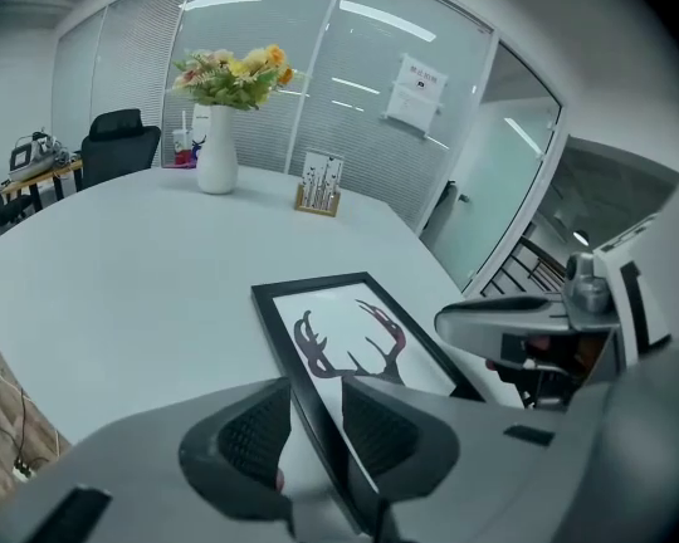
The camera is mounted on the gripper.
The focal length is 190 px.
<question>Find the small wooden stand. Give the pixel, then the depth in m.</question>
<answer>(321, 187), 0.433m</answer>
<question>Compared with the spot at (413, 235), is the spot at (190, 290) closer to the camera? Answer yes or no.</question>
<answer>Yes</answer>
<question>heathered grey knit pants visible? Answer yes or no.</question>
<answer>No</answer>
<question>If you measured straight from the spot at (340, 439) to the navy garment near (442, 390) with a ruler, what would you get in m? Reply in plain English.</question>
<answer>This image doesn't seem to have a navy garment in it.</answer>
<question>How far back from the lens is the spot at (179, 132) in m? Reply in plain English.</question>
<answer>The depth of the spot at (179, 132) is 0.484m.</answer>
